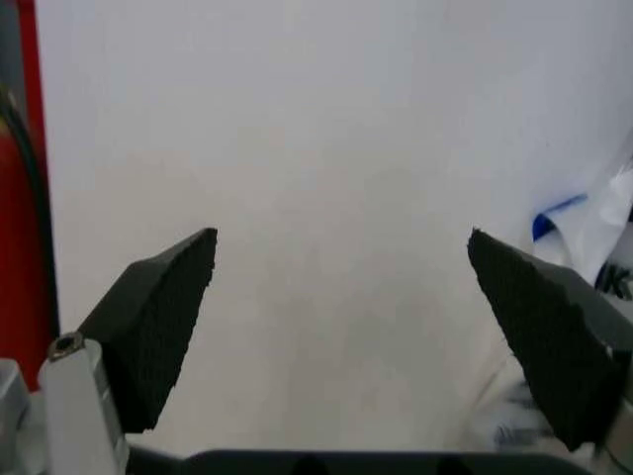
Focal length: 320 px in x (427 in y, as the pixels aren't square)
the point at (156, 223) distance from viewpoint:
0.475 metres
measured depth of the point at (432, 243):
0.451 metres
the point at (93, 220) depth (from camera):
0.483 metres
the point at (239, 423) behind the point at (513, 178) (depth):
0.128 metres
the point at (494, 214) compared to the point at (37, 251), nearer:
The point at (494, 214)
